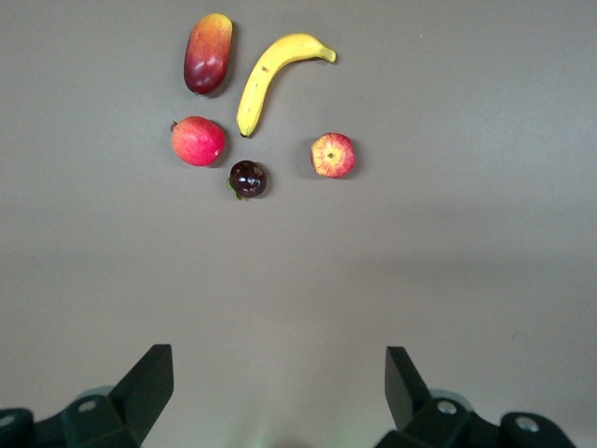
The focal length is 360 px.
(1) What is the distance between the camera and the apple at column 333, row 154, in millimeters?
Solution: The apple at column 333, row 154 sits about 539 mm away.
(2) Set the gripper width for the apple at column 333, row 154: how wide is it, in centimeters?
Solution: About 6.5 cm across.
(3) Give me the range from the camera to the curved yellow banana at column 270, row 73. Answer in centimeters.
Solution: Roughly 55.2 cm.
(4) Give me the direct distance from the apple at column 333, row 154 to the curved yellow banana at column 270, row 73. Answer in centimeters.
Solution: Best guess: 15.9 cm.
